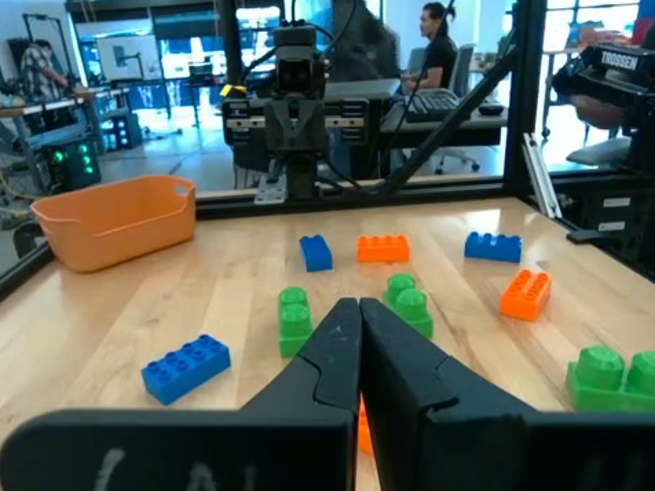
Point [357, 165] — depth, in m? about 1.045 meters
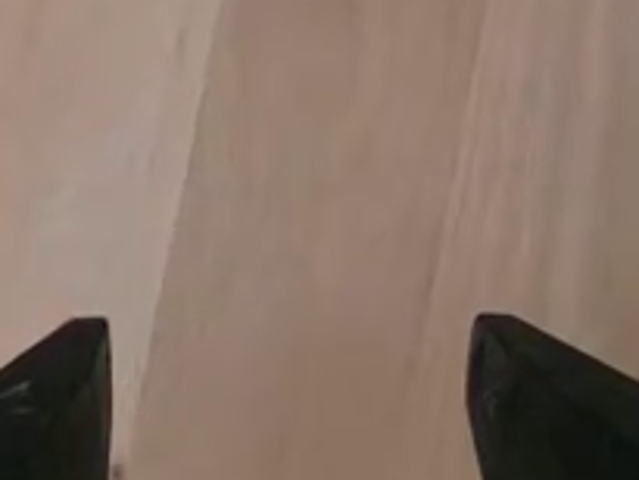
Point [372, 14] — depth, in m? about 0.180 meters
